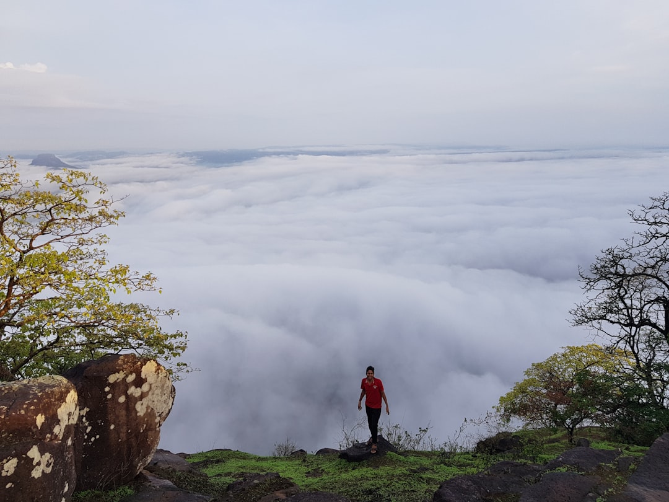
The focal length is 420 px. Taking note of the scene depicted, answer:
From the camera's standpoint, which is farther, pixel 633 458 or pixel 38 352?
pixel 38 352

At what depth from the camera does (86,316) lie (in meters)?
11.5

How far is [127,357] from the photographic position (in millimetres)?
10258

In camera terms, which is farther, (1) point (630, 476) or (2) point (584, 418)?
(2) point (584, 418)

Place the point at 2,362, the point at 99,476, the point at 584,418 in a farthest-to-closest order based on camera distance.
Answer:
the point at 584,418 > the point at 2,362 > the point at 99,476

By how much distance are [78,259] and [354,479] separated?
10106mm

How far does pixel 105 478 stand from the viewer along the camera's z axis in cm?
959

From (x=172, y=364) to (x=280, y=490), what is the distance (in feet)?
22.6

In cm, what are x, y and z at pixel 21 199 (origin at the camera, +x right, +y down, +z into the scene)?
(-873, -144, 1173)

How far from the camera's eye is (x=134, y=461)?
1010cm

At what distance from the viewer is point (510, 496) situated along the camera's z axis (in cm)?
791

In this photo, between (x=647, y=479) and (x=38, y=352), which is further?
(x=38, y=352)

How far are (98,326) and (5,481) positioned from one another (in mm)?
5896

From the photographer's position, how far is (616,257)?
16875mm

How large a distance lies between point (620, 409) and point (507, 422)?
8.10 m

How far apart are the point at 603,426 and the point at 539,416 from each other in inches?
237

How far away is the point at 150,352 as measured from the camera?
41.8ft

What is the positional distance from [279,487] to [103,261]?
8.36m

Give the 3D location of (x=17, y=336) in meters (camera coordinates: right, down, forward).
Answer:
(-9.25, 2.51, 12.29)

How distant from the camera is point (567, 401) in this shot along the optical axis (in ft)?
61.5

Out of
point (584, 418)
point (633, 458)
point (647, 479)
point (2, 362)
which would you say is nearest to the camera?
point (647, 479)

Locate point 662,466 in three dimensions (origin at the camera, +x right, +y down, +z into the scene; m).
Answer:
(5.45, 3.59, 7.00)

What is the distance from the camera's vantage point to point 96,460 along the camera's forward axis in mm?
9562
